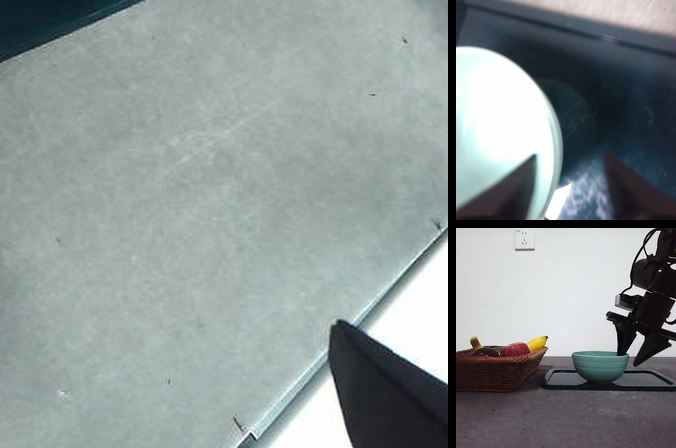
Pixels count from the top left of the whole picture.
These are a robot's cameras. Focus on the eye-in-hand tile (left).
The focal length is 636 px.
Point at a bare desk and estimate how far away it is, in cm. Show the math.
Pixel: (212, 204)
Edges: (48, 45), (308, 377)
Size in pixels = sqrt((308 - 48)^2 + (377 - 45)^2) = 422 px
Actual size: about 25.7 cm
Distance from the camera = focal length * actual size / size in pixels = 636 * 25.7 / 422 = 38.7 cm
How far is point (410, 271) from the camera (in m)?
0.439
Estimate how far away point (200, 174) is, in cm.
40.5
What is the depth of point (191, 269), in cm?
37.9
